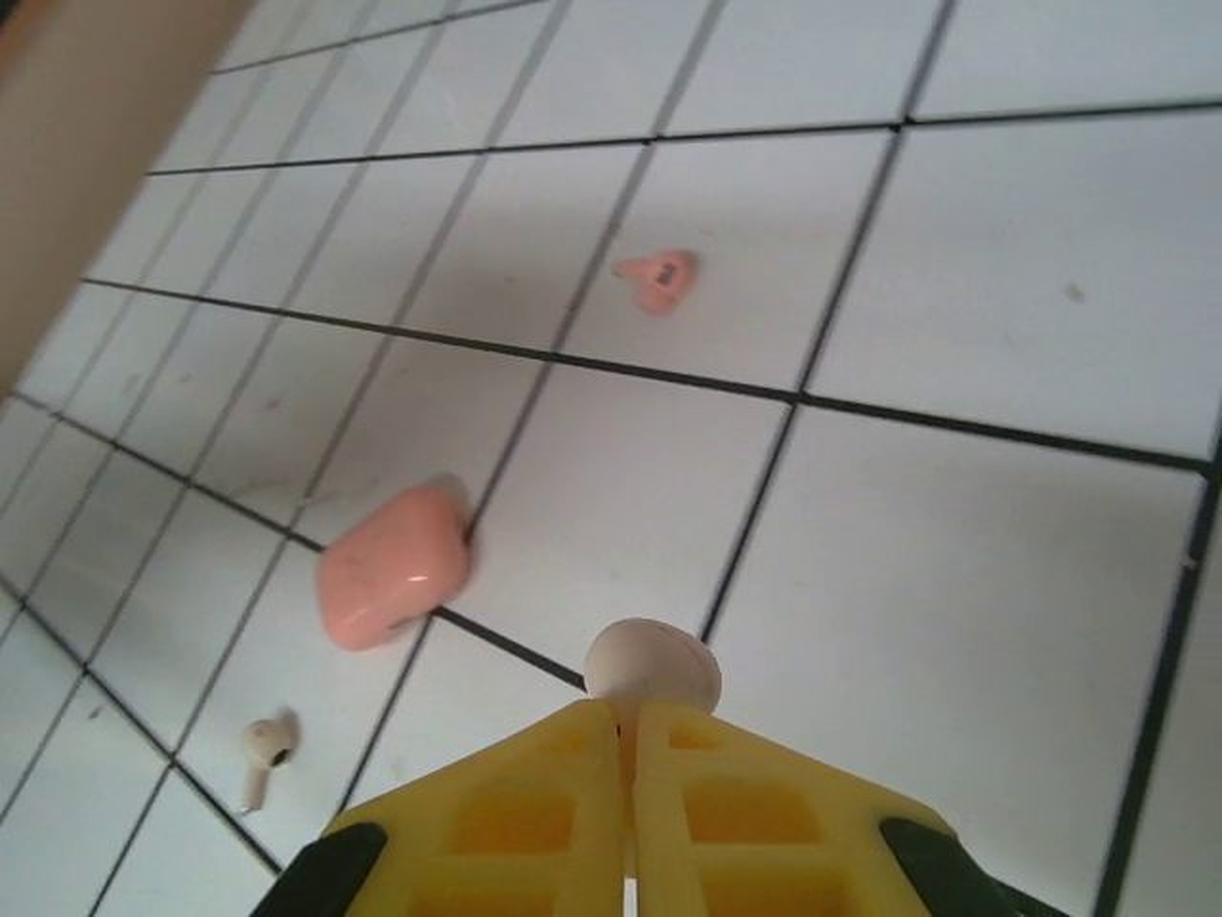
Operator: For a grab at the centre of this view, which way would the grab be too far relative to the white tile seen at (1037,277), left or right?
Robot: Left.
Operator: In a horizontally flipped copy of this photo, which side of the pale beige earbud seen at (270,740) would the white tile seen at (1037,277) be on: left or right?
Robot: Left.
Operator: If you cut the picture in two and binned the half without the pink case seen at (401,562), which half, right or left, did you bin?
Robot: Right.
